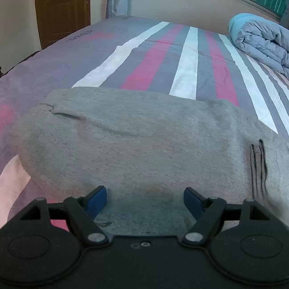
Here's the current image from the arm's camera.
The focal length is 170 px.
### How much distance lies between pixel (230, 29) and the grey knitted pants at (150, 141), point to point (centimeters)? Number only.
111

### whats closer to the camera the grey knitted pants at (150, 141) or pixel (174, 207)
pixel (174, 207)

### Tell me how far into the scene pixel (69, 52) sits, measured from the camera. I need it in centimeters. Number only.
44

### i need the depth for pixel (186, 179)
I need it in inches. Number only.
7

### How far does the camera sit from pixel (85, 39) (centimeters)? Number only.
54

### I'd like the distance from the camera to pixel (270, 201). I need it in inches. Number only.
7

